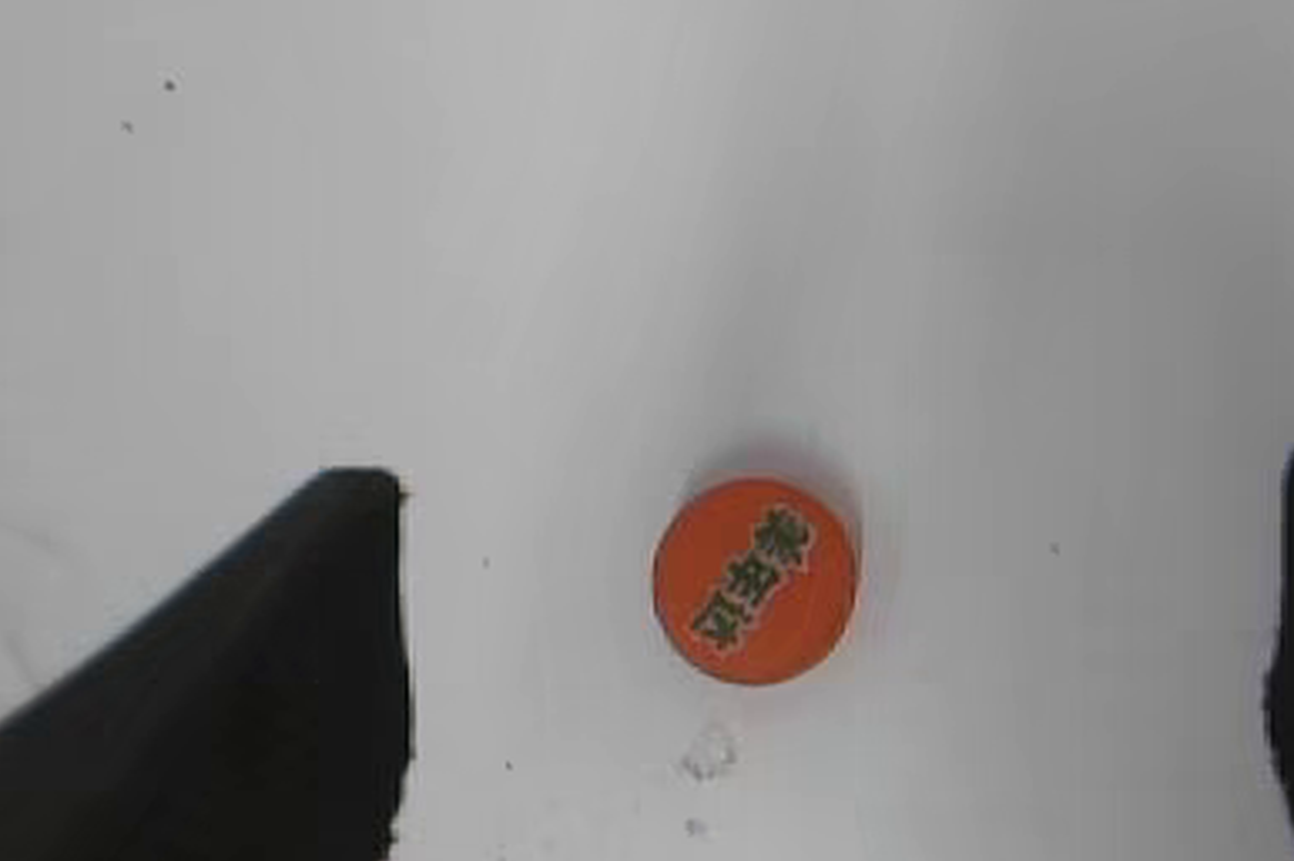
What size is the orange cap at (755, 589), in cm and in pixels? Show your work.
True size ≈ 2.8 cm
Edge pixels: (755, 480), (755, 685)
Size in the image = 685 − 480 = 205 px
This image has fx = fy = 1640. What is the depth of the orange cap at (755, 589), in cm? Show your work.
Depth = focal length × true size ÷ size in the image = 1640 × 2.8 ÷ 205 = 22.4 cm
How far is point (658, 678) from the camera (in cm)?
23.5
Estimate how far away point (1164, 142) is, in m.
0.25
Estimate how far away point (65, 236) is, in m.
0.25
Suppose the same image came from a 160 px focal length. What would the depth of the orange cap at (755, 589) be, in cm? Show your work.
Depth = focal length × true size ÷ size in the image = 160 × 2.8 ÷ 205 = 2.2 cm
